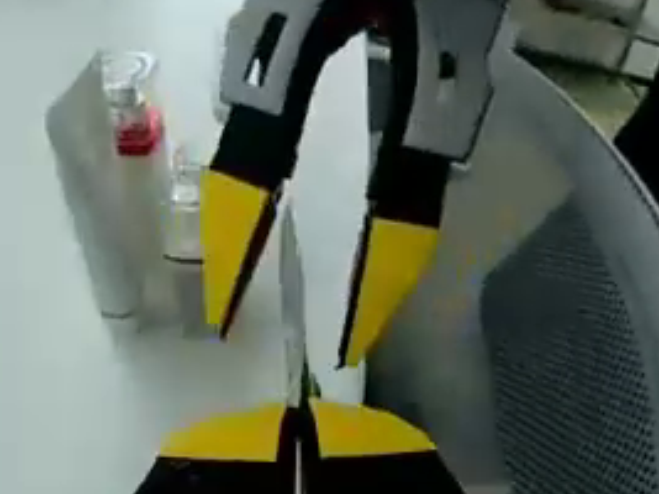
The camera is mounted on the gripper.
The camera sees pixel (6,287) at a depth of 34 centimetres.
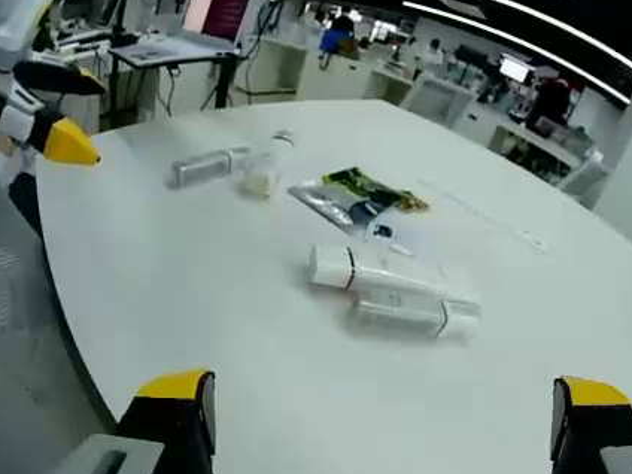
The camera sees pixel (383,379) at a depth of 23 centimetres.
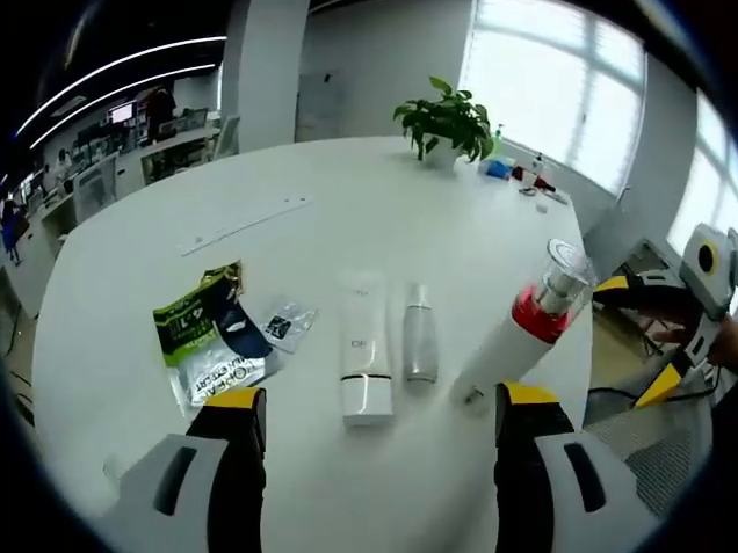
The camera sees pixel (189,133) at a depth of 179 centimetres.
